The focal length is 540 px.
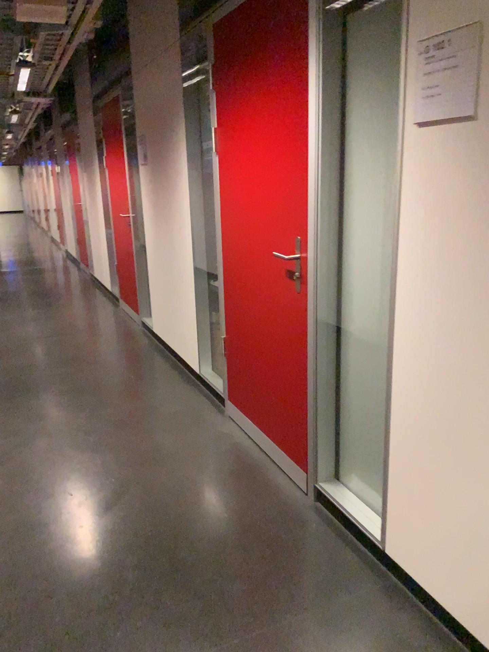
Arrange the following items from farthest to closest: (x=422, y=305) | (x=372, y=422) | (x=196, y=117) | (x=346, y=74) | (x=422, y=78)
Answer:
(x=196, y=117), (x=372, y=422), (x=346, y=74), (x=422, y=305), (x=422, y=78)

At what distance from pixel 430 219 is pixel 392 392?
0.56m

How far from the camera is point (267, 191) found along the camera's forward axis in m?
2.39

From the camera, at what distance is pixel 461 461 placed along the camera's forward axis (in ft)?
4.91

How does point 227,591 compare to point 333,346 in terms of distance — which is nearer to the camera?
point 227,591

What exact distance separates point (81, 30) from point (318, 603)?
3.68m

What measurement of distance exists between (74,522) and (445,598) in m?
1.45

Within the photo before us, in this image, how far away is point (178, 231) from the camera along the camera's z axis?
3672 mm

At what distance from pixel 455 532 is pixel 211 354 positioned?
2.21 metres

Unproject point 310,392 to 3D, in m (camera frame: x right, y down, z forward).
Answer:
(0.28, 0.31, 2.28)

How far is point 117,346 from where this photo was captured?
15.0 feet

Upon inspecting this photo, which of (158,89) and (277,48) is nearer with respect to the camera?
(277,48)

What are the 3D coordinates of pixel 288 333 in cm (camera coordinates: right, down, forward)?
(19, 6, 237)

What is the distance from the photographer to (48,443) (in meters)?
2.93

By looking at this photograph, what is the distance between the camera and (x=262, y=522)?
2219 millimetres

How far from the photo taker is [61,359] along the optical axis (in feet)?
14.1

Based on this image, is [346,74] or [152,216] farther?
[152,216]

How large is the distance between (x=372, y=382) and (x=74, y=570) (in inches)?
50.9

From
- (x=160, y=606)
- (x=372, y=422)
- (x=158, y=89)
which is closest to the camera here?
(x=160, y=606)

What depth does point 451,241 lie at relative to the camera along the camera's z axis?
4.67ft

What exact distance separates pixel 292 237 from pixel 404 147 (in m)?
0.76

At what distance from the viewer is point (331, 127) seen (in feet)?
6.45

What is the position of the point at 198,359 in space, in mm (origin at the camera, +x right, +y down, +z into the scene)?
(-311, 279, 3756)
